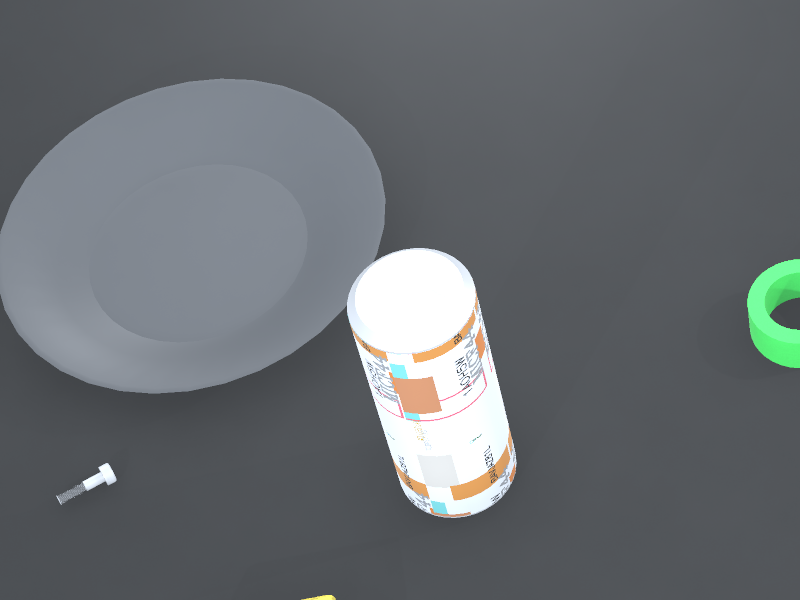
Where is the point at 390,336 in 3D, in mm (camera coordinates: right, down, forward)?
(-4, 15, 988)

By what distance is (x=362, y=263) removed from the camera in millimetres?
1159

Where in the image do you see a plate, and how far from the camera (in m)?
[190,235], 1.209 m

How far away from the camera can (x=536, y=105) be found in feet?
4.025

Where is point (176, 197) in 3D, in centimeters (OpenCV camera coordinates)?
(-11.1, -5.1, 122.6)

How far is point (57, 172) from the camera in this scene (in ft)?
4.036

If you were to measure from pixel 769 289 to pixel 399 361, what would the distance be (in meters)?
0.209

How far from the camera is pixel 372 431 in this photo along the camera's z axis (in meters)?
1.126

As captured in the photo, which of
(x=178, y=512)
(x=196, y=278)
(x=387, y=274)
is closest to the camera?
(x=387, y=274)

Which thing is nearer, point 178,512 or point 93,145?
point 178,512

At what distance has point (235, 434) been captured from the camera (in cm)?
113.8

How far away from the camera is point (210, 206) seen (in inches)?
47.97

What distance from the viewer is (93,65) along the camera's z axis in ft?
4.253

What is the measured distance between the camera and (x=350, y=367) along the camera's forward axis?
1.150 m

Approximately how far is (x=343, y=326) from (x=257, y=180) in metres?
0.103

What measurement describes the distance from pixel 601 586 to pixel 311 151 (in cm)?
28.4

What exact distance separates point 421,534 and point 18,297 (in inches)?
9.42

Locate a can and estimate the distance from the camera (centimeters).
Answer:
[433,380], 100.3 centimeters
